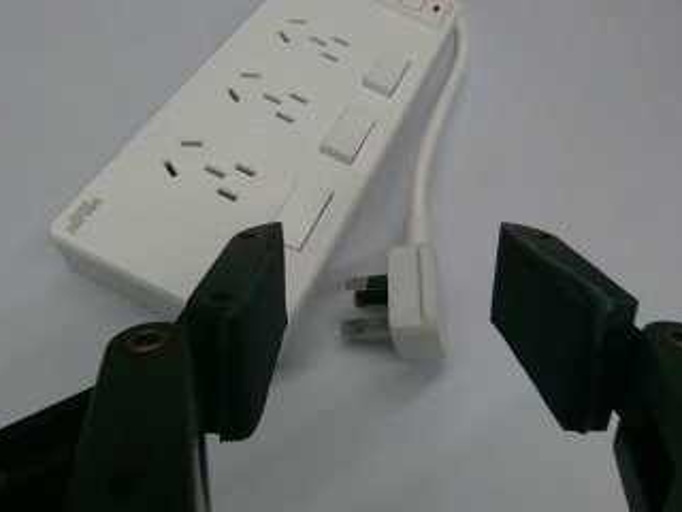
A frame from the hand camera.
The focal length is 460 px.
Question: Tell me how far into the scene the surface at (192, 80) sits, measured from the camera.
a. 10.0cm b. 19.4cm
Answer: b

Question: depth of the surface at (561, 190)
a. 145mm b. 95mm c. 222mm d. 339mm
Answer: c

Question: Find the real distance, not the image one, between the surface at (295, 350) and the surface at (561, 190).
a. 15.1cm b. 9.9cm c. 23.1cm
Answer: a

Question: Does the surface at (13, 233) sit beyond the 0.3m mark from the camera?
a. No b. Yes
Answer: a

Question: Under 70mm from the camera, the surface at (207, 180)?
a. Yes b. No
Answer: b

